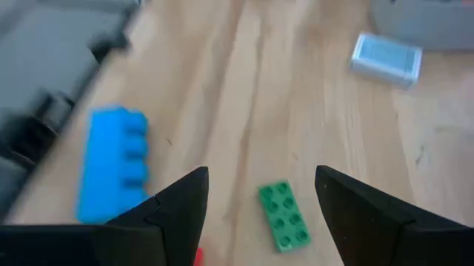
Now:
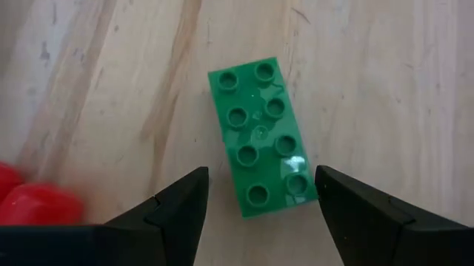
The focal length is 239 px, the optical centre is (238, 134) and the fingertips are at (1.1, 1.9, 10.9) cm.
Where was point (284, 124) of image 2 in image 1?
[293, 209]
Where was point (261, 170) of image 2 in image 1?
[286, 229]
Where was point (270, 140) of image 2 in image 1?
[288, 216]
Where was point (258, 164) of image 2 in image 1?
[284, 227]
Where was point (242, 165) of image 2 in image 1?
[278, 227]
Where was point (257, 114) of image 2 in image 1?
[281, 205]
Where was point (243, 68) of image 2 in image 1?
[273, 184]
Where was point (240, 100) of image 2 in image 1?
[273, 199]
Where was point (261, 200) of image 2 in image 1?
[288, 242]
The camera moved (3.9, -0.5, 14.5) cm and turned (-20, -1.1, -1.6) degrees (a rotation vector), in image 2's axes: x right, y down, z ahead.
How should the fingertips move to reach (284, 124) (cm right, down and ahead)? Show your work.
In image 1: (293, 209)
Lens distortion: small, but the parallax is too slight for a reliable depth
Estimated depth ≈ 9.8 cm
Right of the camera = (x − centre x) × depth / focal length = (284 − 238) × 9.8 / 239 = 1.9 cm
Down from the camera = (y − centre y) × depth / focal length = (124 − 134) × 9.8 / 239 = -0.4 cm
Offset = (right, down, depth) − fingertips = (1.9, -0.4, 9.8) − (1.1, 1.9, 10.9) = (0.8, -2.3, -1.1) cm
Between the fingers? no
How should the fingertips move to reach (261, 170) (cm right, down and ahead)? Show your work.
In image 1: (286, 229)
Lens distortion: small, but the parallax is too slight for a reliable depth
Estimated depth ≈ 9.6 cm
Right of the camera = (x − centre x) × depth / focal length = (261 − 238) × 9.6 / 239 = 0.9 cm
Down from the camera = (y − centre y) × depth / focal length = (170 − 134) × 9.6 / 239 = 1.4 cm
Offset = (right, down, depth) − fingertips = (0.9, 1.4, 9.6) − (1.1, 1.9, 10.9) = (-0.2, -0.5, -1.3) cm
Between the fingers? yes
